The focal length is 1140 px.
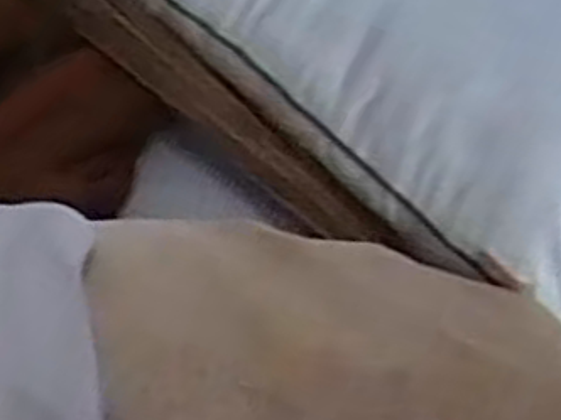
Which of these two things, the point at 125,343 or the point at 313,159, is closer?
the point at 125,343

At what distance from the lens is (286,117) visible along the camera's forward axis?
2.654 feet

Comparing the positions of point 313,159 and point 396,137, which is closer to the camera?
point 396,137

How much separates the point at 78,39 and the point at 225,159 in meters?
0.157

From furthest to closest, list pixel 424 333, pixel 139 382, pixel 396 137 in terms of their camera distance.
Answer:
1. pixel 396 137
2. pixel 424 333
3. pixel 139 382

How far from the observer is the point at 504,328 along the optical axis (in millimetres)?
613

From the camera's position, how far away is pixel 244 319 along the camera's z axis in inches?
21.74

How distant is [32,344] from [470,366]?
210 millimetres

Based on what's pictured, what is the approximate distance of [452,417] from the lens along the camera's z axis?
21.26 inches

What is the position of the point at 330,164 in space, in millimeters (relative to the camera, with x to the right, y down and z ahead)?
(35, -32, 792)

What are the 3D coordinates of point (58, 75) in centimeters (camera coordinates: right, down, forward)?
(-16.8, -10.3, 86.7)

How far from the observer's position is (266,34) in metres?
0.860

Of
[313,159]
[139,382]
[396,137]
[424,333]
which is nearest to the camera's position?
[139,382]

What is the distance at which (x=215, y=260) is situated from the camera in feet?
1.910

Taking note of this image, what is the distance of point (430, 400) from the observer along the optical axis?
54.3 centimetres

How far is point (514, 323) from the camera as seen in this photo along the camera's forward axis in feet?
2.064

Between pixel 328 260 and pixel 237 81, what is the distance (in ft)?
0.837

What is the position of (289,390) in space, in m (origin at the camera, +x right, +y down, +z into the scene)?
(0.005, 0.084, 0.533)

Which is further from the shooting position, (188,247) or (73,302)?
(188,247)

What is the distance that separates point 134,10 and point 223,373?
0.428m

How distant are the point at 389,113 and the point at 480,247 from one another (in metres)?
0.106

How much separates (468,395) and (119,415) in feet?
0.547

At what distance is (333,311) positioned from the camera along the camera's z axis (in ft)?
1.880
